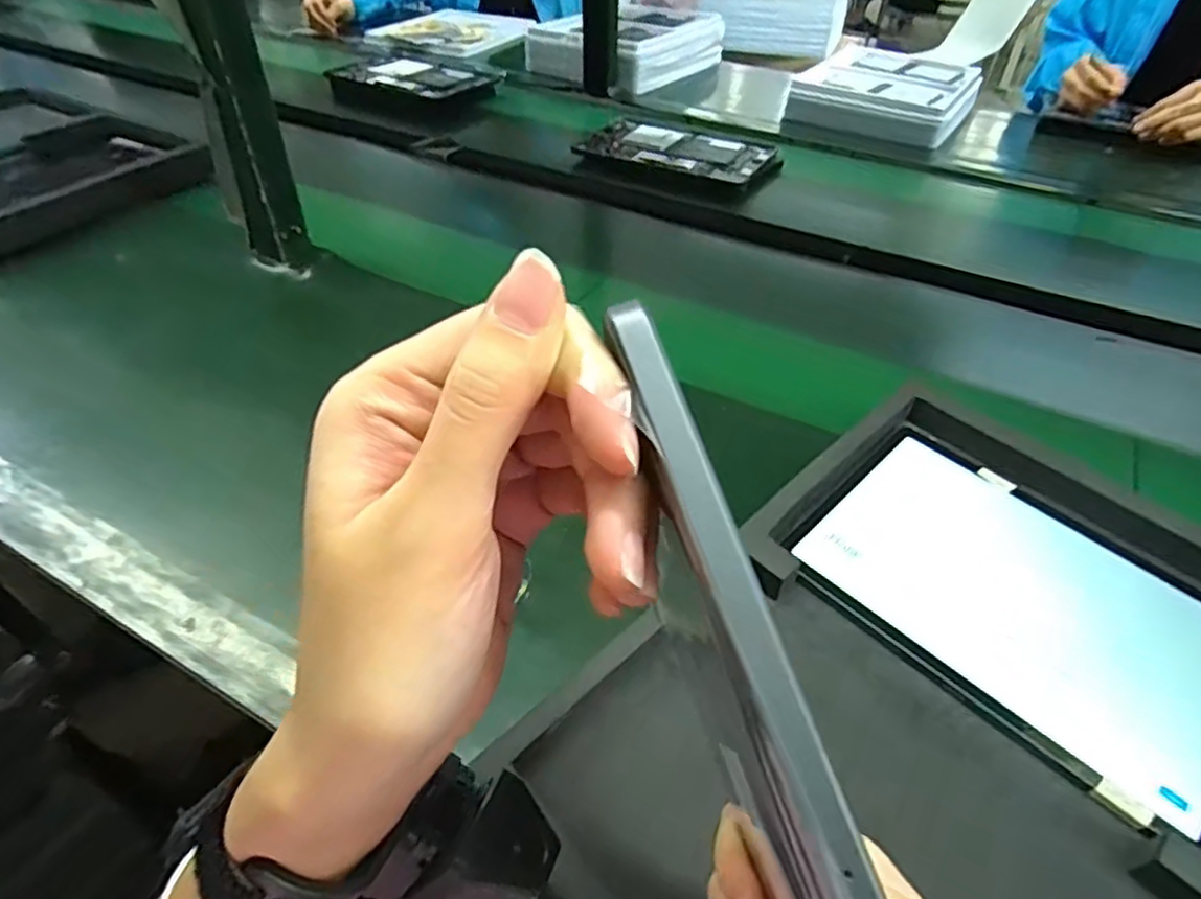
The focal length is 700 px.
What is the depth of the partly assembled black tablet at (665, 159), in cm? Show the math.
Edges: (587, 138), (774, 171)
Physical size: about 27.6 cm
Size in the image = sqrt((774 - 587)^2 + (171 - 138)^2) = 190 px
Depth = focal length * physical size / size in the image = 700 * 27.6 / 190 = 101.7 cm
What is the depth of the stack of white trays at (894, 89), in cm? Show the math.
Edges: (792, 79), (969, 111)
Physical size: about 31.9 cm
Size in the image = sqrt((969 - 792)^2 + (111 - 79)^2) = 180 px
Depth = focal length * physical size / size in the image = 700 * 31.9 / 180 = 124.1 cm
